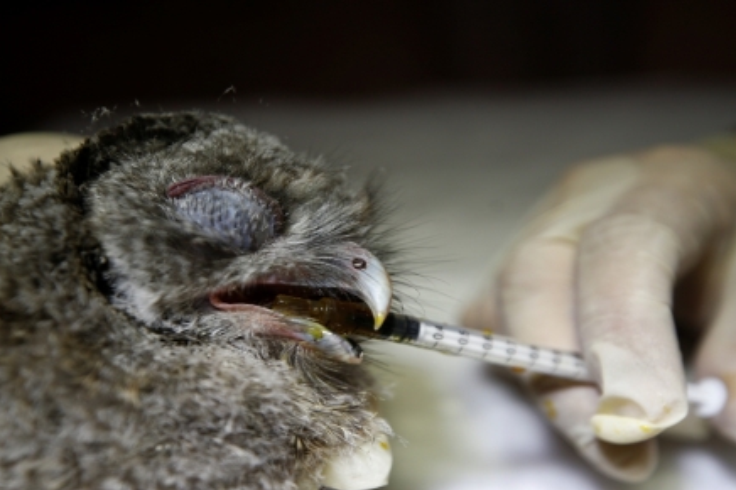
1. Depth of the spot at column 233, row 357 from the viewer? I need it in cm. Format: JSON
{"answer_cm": 16.2}
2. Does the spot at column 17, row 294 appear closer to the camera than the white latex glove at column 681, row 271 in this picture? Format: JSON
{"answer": true}
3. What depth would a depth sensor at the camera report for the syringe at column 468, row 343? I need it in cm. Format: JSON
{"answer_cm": 20.2}
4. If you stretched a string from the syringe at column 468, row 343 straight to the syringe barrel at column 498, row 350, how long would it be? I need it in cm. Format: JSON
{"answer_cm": 0.7}
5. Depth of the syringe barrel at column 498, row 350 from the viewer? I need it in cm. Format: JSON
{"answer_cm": 20.4}
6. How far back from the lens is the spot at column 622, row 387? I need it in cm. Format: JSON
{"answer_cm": 19.2}
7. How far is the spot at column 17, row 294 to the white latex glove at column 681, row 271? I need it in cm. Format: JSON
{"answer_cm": 15.1}
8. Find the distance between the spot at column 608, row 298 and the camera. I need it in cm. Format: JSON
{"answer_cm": 20.6}
